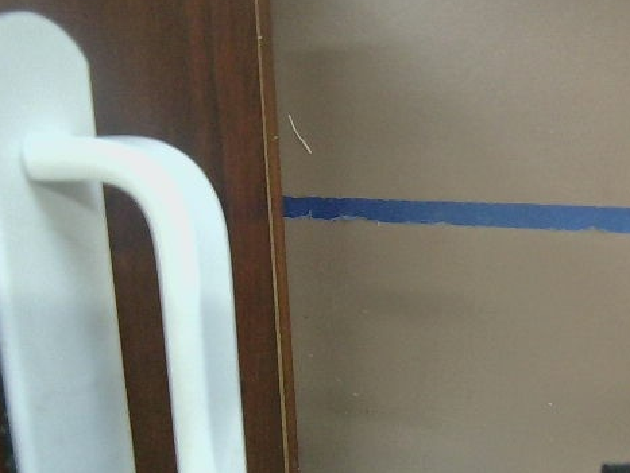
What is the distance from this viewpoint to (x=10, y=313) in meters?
0.129

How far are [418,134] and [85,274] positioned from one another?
0.488 ft

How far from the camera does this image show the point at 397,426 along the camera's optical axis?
0.897 feet

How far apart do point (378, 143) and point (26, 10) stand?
0.481 ft

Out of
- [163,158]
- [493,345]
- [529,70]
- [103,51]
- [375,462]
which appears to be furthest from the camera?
[375,462]

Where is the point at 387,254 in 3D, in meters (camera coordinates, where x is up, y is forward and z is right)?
(-0.007, 0.262, 0.031)

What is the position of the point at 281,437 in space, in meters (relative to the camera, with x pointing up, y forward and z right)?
(-0.088, 0.275, -0.015)

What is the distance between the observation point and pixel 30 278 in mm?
132

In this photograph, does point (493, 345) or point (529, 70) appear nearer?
point (529, 70)

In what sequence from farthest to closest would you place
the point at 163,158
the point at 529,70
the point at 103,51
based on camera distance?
the point at 529,70, the point at 103,51, the point at 163,158

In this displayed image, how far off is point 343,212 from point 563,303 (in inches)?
3.83

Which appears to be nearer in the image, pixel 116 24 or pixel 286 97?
pixel 116 24

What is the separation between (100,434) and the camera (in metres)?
0.148

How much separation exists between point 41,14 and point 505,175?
0.168 meters

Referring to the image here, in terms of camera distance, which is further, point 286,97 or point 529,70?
point 286,97

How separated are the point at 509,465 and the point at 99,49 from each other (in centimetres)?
22.1

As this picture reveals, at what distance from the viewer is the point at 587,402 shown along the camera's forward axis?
242 millimetres

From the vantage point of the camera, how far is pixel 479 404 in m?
0.258

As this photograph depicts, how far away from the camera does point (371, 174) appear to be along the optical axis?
25.9 centimetres

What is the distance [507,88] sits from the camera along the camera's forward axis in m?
0.234

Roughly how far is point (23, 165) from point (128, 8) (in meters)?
0.063

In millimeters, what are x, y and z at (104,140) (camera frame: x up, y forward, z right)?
(19, 131, -43)

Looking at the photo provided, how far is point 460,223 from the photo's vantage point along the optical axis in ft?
0.816
